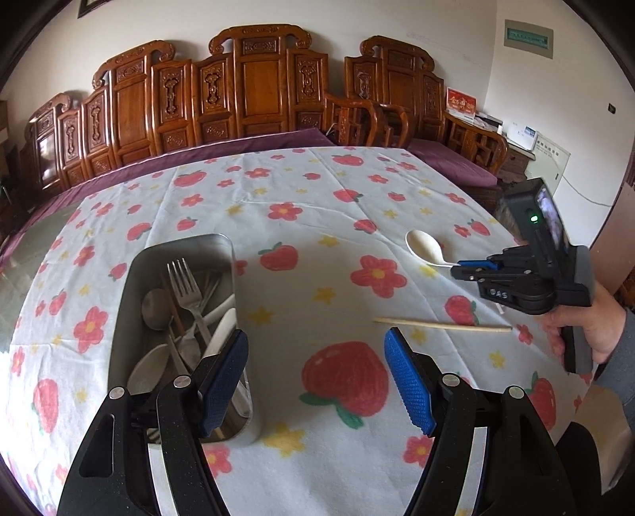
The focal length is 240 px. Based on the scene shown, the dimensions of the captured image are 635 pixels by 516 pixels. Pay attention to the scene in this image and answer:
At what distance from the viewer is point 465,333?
0.785 feet

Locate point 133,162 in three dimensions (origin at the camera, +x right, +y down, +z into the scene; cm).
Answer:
(-97.1, -56.8, 92.3)

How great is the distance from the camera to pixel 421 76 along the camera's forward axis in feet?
3.453

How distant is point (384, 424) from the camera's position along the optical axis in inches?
6.83

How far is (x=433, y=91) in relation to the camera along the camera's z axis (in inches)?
44.24

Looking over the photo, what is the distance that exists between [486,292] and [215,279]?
0.981 feet

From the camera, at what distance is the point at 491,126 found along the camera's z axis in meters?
1.178

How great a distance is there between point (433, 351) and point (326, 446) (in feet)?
0.470

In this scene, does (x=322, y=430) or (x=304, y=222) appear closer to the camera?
(x=322, y=430)

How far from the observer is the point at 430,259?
31.7 centimetres

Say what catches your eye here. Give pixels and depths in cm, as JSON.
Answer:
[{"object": "flowered cloth", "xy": [301, 206], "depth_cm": 39.5}, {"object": "chopstick", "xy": [441, 325], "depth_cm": 24.7}, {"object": "metal box", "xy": [139, 278], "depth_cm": 22.1}]

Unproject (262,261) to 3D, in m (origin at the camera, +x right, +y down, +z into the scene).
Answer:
(-0.069, -0.011, 0.302)

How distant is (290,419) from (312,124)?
129.6cm

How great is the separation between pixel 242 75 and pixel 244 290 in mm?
1196

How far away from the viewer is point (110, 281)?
0.259 m

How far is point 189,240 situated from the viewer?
0.805 ft

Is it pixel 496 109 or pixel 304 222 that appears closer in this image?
pixel 304 222

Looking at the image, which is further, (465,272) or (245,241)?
(245,241)
